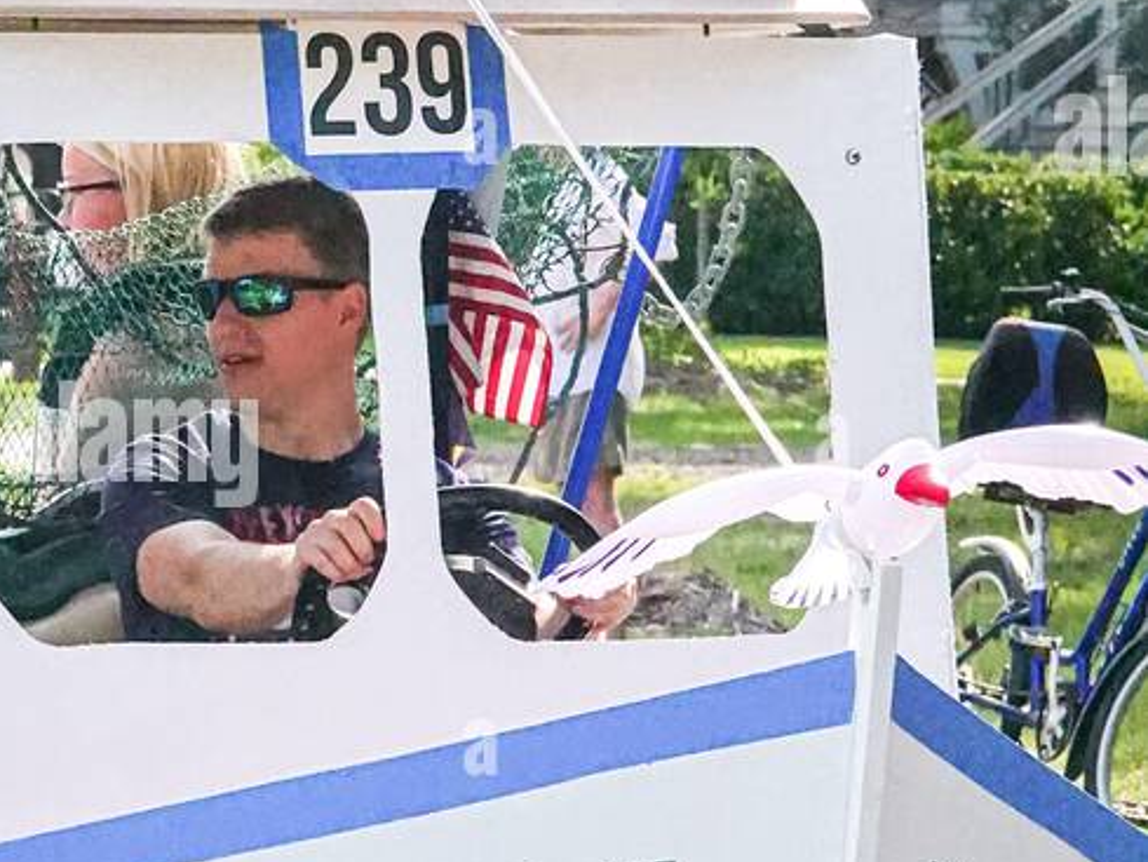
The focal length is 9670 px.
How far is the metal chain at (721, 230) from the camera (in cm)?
1285.9
